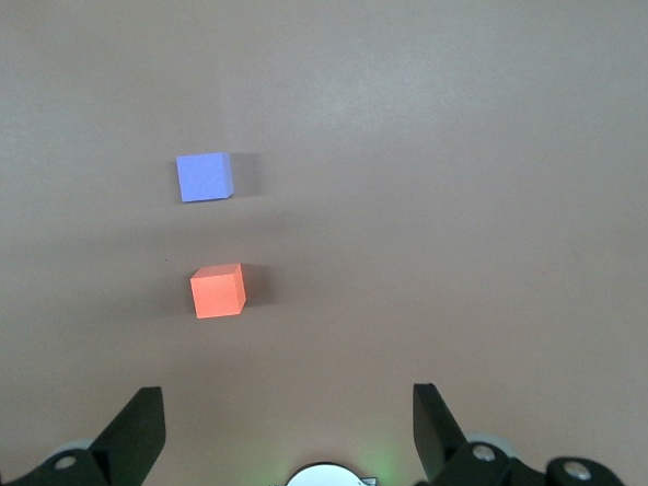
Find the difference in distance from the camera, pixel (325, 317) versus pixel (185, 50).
92 mm
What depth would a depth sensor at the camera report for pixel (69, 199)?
611 mm
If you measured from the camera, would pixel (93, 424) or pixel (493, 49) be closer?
pixel (493, 49)
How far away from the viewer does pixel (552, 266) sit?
657 mm
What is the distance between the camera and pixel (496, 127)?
608 mm
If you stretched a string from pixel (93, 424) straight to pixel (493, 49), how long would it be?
845 mm
